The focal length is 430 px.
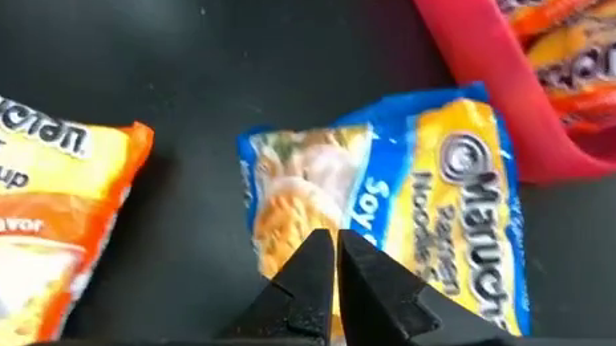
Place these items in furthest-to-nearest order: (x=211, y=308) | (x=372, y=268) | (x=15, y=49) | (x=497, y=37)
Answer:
1. (x=15, y=49)
2. (x=211, y=308)
3. (x=497, y=37)
4. (x=372, y=268)

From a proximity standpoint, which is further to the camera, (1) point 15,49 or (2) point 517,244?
(1) point 15,49

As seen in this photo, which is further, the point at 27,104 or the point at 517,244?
the point at 27,104

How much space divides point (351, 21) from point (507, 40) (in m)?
0.096

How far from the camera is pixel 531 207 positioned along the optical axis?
0.681 feet

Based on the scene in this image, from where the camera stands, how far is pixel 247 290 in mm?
201

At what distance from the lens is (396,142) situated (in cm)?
17.8

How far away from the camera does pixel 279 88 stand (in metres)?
0.223

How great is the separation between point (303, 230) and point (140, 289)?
0.293 feet

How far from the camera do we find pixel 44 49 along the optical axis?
231 millimetres

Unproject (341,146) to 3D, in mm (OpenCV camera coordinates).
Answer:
(14, -11, 176)

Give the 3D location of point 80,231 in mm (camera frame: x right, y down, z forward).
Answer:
(-93, 24, 175)

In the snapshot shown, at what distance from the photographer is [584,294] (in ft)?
0.651

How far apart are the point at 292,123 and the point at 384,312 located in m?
0.160

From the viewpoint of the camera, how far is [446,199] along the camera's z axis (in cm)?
17.4

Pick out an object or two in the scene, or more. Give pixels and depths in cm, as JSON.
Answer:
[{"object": "glossy red bin", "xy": [505, 69], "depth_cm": 16.5}, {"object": "black table", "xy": [186, 49], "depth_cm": 22.9}, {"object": "blue-and-yellow noodle packet", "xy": [409, 228], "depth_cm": 17.3}]

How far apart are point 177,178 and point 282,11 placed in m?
0.105

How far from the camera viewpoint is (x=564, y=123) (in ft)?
0.597
